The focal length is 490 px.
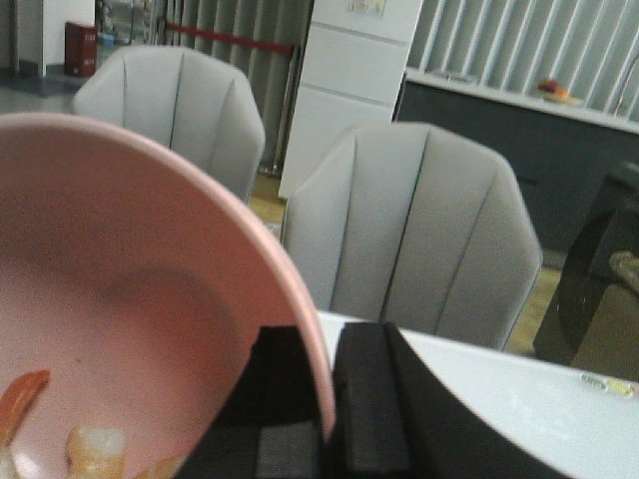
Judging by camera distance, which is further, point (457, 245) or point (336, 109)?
point (336, 109)

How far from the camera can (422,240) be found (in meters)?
1.004

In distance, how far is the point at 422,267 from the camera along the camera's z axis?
100.5 centimetres

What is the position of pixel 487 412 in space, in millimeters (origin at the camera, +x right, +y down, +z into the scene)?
(160, 173, 463)

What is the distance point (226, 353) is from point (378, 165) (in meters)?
0.875

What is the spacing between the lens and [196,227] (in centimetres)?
13.6

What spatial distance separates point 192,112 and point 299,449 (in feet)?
4.646

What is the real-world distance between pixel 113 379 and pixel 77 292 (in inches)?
1.19

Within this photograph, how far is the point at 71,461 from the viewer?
15.1 cm

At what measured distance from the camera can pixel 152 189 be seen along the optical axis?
130 mm

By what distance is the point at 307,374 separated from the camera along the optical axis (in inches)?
3.64

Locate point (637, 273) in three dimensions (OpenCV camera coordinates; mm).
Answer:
(819, 117, 1267)

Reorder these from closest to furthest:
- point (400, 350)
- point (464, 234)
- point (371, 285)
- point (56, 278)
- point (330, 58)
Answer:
point (400, 350) < point (56, 278) < point (464, 234) < point (371, 285) < point (330, 58)

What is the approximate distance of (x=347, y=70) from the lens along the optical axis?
280.8cm

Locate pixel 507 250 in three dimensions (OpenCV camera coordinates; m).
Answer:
(0.347, 0.042, 0.899)

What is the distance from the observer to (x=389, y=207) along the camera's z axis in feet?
3.310

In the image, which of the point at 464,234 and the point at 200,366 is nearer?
the point at 200,366

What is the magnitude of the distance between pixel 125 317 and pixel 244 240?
0.061 meters

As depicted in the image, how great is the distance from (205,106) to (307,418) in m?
1.396

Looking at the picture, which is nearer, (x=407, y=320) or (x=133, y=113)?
(x=407, y=320)

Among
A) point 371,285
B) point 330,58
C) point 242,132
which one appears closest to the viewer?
point 371,285

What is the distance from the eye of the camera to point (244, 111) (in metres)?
1.354
